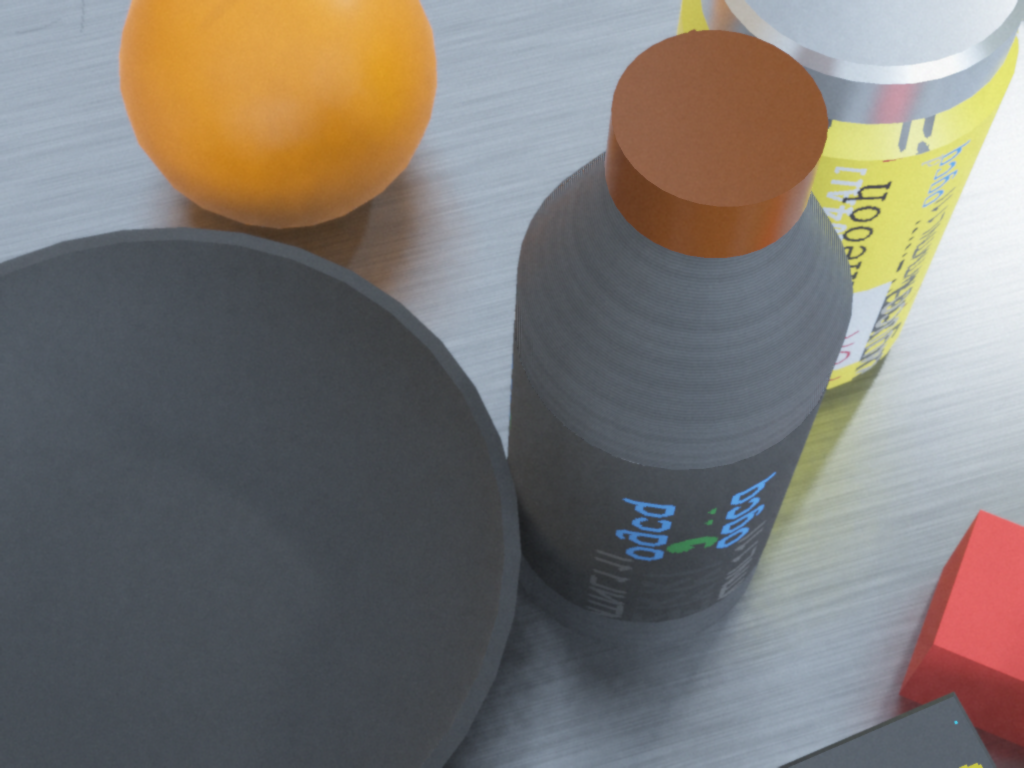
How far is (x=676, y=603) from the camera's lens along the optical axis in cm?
33.5

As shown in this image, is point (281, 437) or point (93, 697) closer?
point (93, 697)

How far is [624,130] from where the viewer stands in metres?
0.242

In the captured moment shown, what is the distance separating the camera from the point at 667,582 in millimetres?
325

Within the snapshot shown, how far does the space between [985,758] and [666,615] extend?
0.094 m

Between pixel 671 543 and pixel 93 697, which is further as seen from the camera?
pixel 93 697

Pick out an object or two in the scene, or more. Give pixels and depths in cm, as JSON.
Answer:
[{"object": "bottle", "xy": [674, 342], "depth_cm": 26.0}]

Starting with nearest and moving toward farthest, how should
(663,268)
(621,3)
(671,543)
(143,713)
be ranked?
(663,268)
(671,543)
(143,713)
(621,3)

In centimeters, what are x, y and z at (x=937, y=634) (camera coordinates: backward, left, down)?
(-32.7, -7.9, 4.6)

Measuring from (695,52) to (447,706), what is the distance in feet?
0.443

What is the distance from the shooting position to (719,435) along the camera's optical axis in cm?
27.1

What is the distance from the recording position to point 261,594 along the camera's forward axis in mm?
355

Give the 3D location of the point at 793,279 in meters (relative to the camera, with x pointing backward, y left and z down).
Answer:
(-0.260, -0.041, -0.015)

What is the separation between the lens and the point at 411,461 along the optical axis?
35.7 cm

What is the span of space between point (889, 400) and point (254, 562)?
14.1 cm

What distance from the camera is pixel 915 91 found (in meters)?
0.289

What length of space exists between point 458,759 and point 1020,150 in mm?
196

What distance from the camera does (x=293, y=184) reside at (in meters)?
0.363
